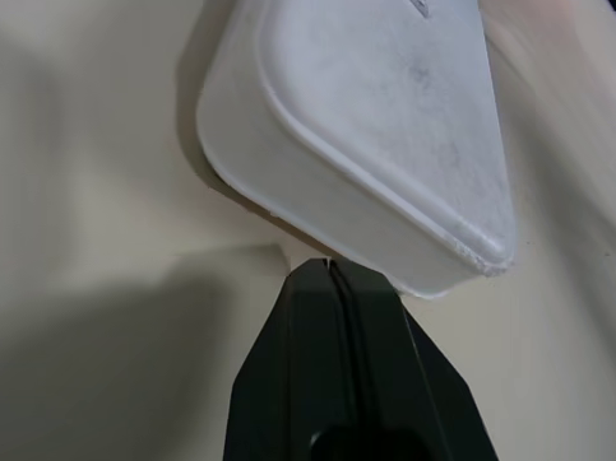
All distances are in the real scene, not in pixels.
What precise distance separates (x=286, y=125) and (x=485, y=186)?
0.206ft

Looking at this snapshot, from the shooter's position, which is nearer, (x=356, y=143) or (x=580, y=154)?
(x=356, y=143)

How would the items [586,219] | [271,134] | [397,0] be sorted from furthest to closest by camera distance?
[586,219] > [397,0] > [271,134]

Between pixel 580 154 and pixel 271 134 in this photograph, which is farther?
pixel 580 154

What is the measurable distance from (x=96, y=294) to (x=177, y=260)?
0.020 meters

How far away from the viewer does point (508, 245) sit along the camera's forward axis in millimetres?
129

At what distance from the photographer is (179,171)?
116mm

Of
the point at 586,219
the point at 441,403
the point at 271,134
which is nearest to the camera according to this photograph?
the point at 441,403

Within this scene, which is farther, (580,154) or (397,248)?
(580,154)

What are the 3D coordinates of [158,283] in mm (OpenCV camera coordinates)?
(-31, 11, 102)

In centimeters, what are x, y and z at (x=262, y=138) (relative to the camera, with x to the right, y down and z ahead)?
(-0.9, -1.8, 10.1)

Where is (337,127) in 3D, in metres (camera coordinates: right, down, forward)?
(0.006, -0.020, 0.101)

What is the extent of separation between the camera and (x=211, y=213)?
0.118m

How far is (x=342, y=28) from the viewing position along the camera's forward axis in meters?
0.118

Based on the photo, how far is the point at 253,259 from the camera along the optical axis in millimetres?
120

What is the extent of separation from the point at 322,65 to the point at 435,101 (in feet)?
0.134

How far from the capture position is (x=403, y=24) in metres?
0.139

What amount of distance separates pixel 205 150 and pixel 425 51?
2.84 inches

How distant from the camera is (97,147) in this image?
10.5 cm

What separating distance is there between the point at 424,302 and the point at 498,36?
22.7cm

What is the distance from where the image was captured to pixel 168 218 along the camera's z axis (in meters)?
0.111

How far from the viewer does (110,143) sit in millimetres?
107
